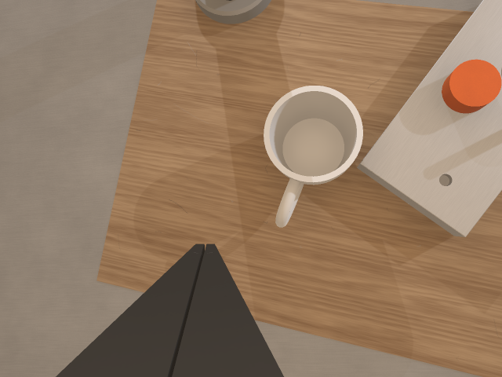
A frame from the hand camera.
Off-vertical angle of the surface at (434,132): 90 degrees
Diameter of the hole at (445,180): 1 cm
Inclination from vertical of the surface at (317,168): 90 degrees
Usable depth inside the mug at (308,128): 7 cm
